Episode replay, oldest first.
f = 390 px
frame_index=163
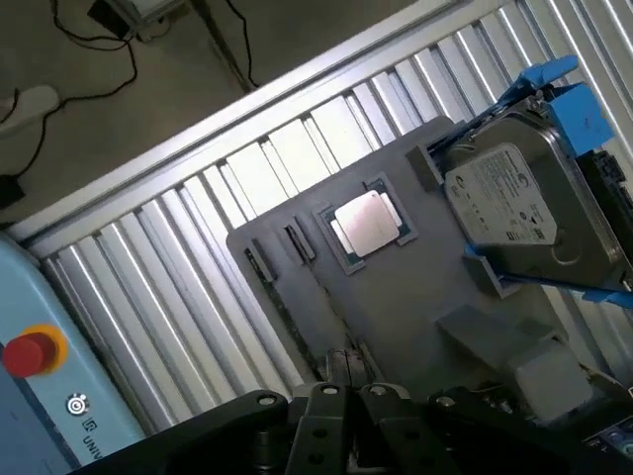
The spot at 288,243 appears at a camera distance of 0.293 m.
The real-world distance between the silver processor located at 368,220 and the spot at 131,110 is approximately 1.173 m.
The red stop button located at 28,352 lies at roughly 0.268 m from the camera.
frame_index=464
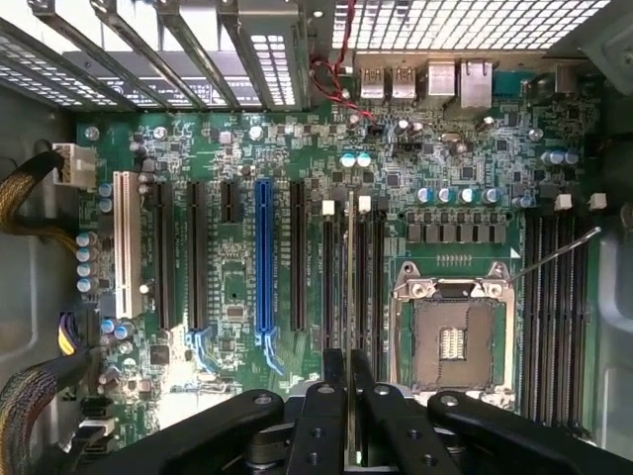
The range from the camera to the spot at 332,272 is 0.238 m.
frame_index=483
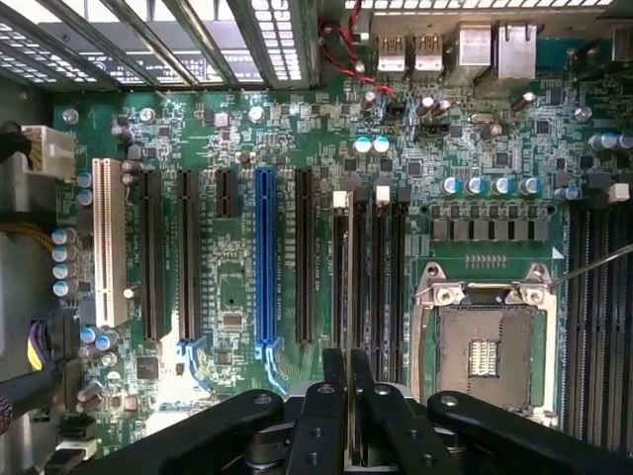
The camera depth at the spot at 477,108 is 0.202 m.
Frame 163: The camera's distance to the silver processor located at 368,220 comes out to 0.299 m.
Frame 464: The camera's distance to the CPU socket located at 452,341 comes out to 0.240 m.
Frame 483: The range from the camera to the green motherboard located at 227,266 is 0.210 m.
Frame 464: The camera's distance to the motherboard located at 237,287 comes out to 0.241 m.
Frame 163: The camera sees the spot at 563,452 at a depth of 0.078 m.
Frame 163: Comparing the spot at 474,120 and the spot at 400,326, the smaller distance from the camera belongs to the spot at 474,120.
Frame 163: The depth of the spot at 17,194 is 1.221 m.
